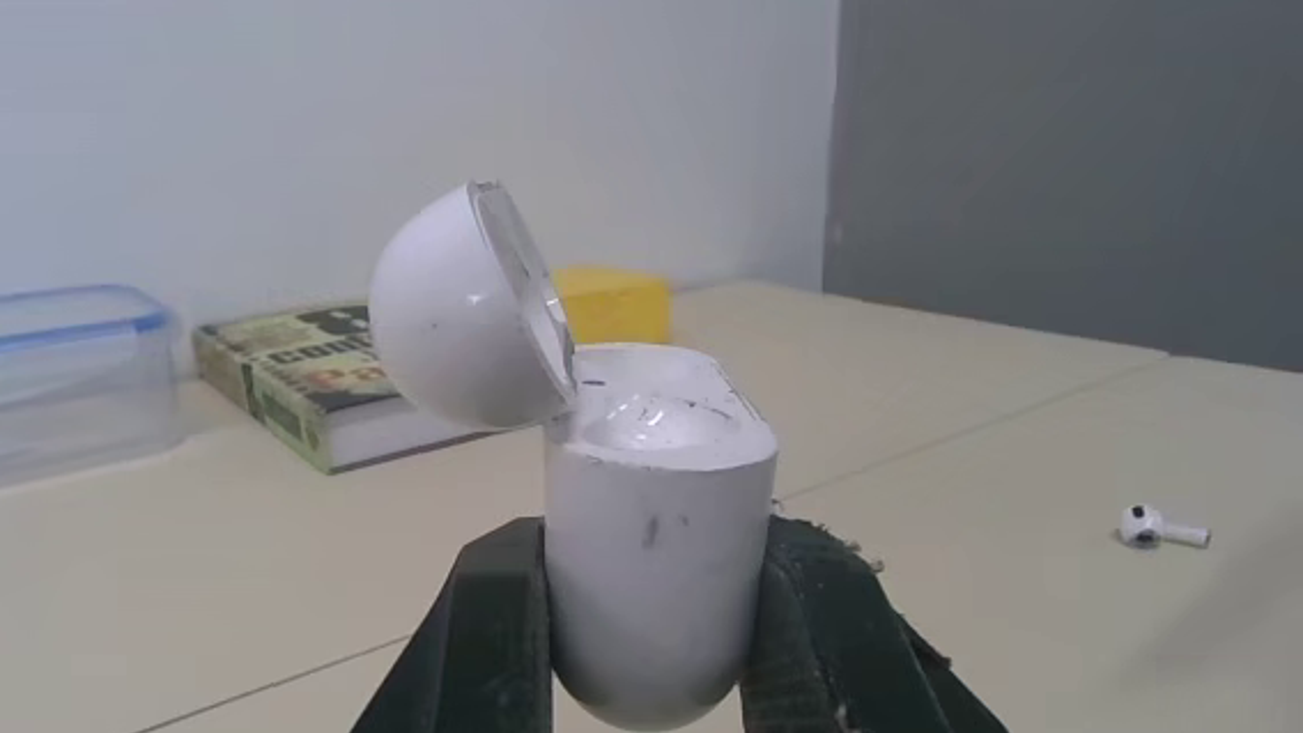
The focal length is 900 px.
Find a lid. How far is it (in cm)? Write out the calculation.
Location: (469, 306)
Opposite edges: (428, 206), (502, 428)
Span in pixels = sqrt((502 - 428)^2 + (428 - 206)^2) = 234 px
True span: about 1.9 cm
Distance from the camera = focal length * true span / span in pixels = 900 * 1.9 / 234 = 7.3 cm
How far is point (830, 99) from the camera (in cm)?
88.3
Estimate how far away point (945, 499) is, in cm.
39.2
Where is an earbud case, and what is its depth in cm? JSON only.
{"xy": [660, 543], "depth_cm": 7.5}
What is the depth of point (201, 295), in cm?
59.9
